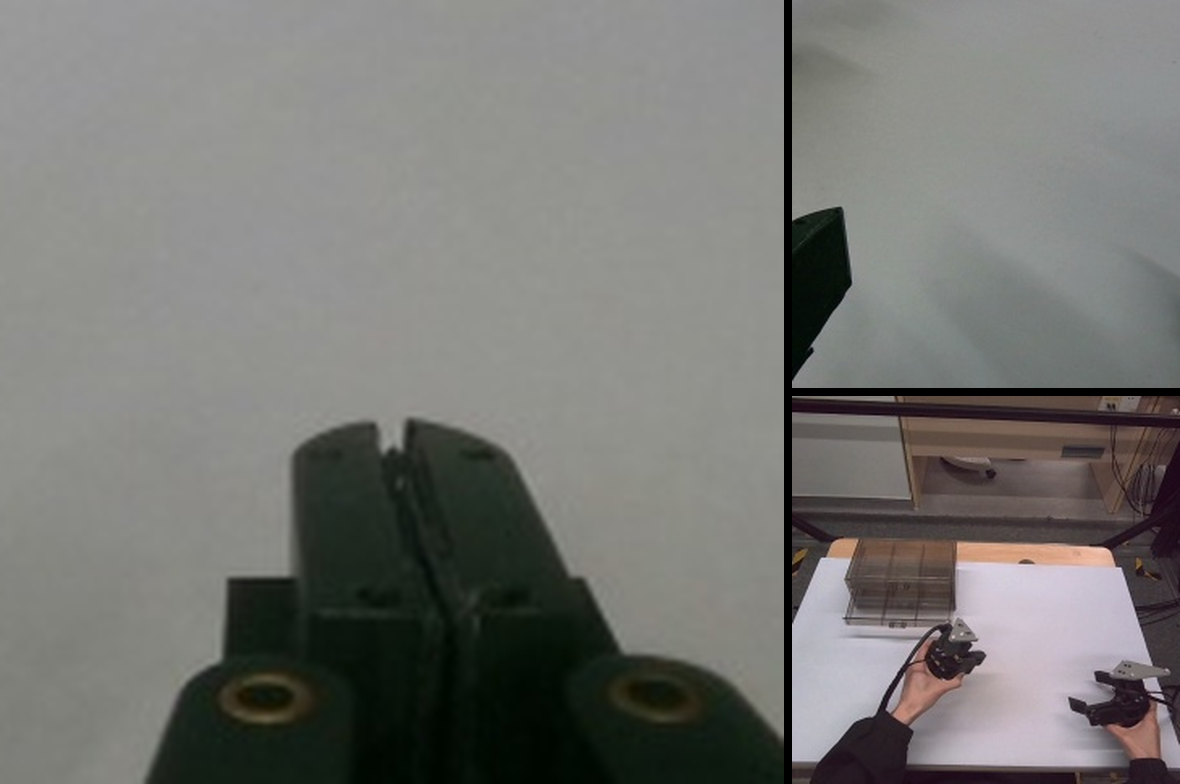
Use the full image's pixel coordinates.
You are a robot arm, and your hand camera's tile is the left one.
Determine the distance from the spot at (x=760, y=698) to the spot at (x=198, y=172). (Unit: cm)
Approx. 12.6 centimetres
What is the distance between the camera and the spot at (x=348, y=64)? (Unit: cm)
Approx. 22.0 centimetres
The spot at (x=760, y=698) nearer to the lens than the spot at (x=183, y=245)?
Yes
